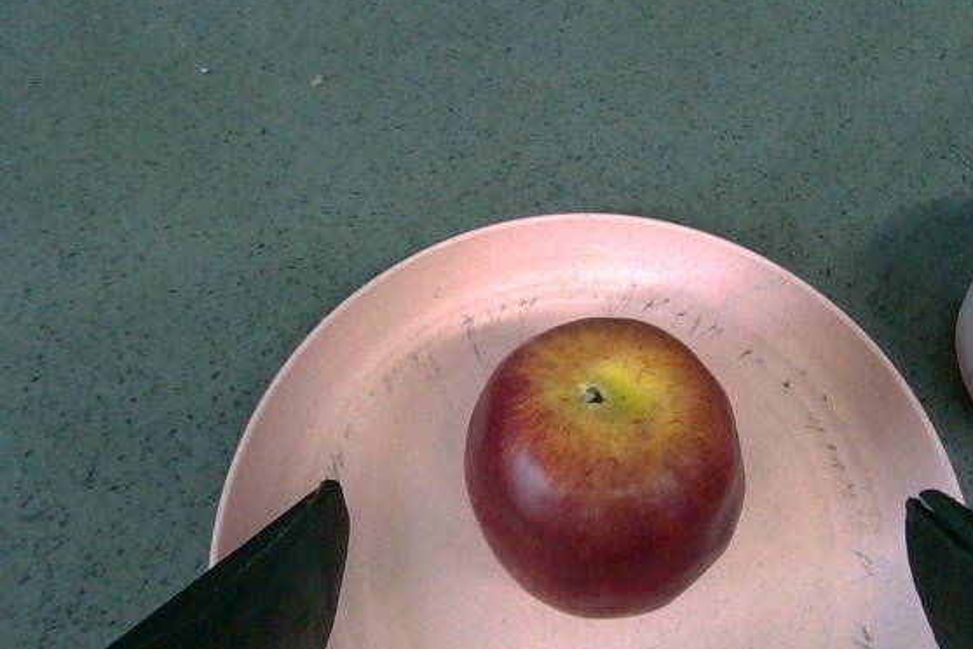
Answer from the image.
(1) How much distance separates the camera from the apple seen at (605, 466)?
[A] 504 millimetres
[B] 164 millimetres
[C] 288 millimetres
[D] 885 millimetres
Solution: [B]
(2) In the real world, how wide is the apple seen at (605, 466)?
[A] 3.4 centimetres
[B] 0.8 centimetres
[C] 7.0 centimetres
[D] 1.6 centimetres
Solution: [C]
